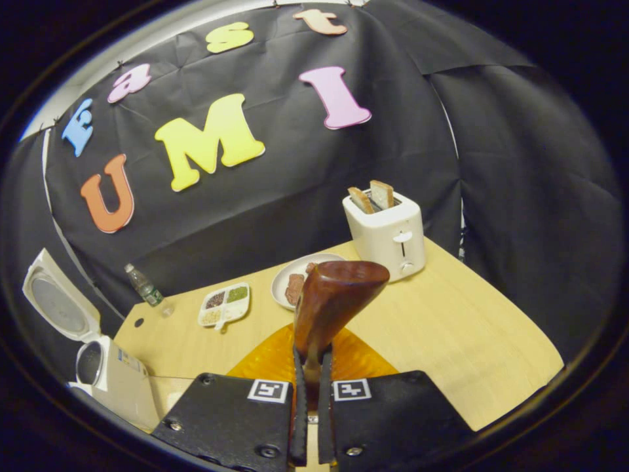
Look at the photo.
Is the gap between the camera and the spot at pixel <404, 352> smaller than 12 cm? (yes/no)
no

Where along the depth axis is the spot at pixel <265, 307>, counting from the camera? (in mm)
About 459 mm from the camera.

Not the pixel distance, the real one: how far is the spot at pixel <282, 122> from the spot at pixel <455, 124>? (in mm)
~681 mm

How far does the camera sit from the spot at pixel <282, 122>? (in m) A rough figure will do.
Estimated at 0.59 m.

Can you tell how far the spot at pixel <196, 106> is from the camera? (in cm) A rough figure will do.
I'd estimate 52 cm.

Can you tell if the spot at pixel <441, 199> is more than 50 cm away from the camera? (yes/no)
yes

